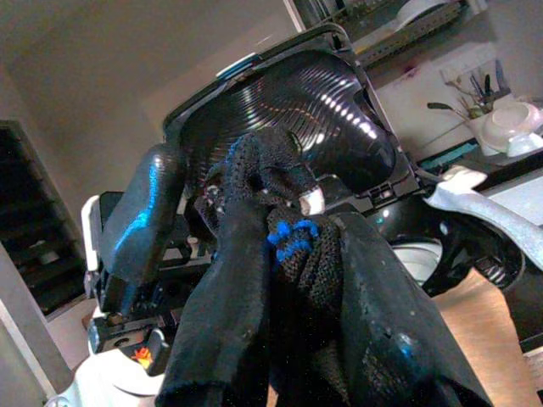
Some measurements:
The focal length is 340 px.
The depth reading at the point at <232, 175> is 10.7 centimeters.
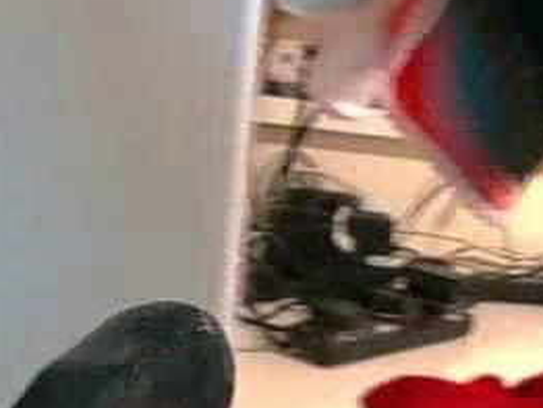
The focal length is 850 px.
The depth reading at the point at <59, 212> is 32.9 centimeters.
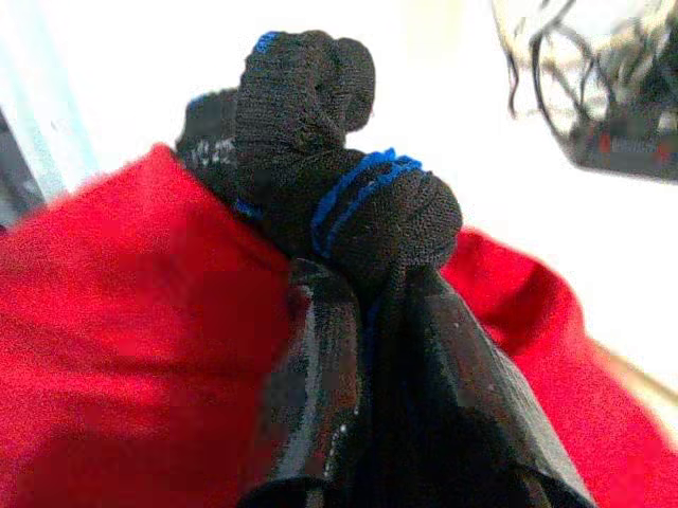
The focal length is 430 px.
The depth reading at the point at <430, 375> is 6.4 centimeters.
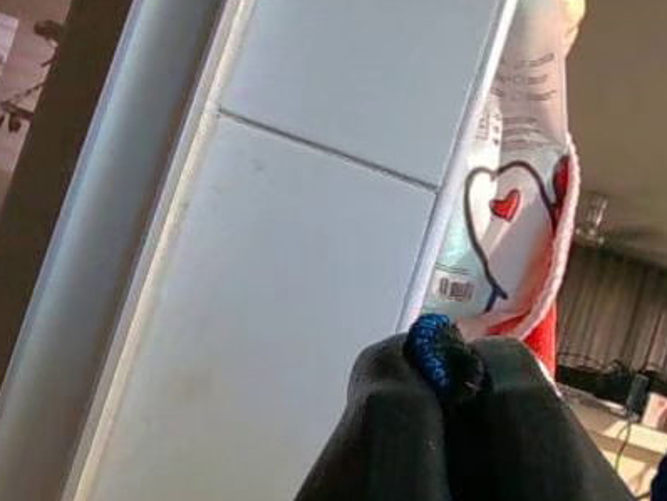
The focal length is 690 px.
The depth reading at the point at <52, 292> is 33.8 centimeters.
